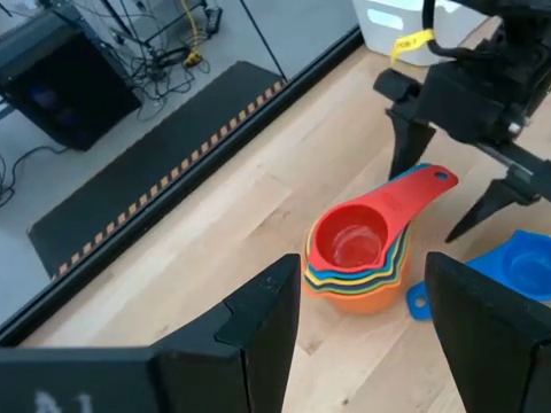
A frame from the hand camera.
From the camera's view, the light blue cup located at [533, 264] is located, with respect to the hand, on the right.
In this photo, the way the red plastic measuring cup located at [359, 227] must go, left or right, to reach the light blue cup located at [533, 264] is right.
